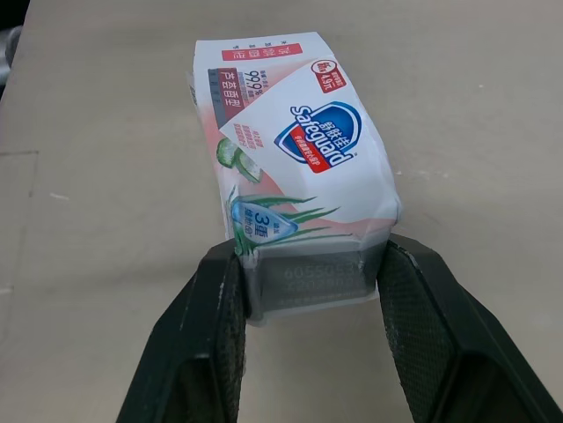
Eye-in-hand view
(1) Which is further off, the point at <429, 173> or the point at <349, 271>?
Solution: point at <429, 173>
(2) does the point at <332, 194> exceed 50 mm in distance from the camera
Solution: Yes.
(3) Work out whether the point at <405, 382> or the point at <126, 164> is the more distant one.
Solution: point at <126, 164>
(4) From this vantage point, how far off is the point at <294, 200>, in mm?
Solution: 94
(5) what's the real distance the point at <349, 271> to the point at <126, 164>
[mm]
Solution: 132
(6) I need to know: is the point at <96, 350> over 170 mm from the camera?
Solution: No.
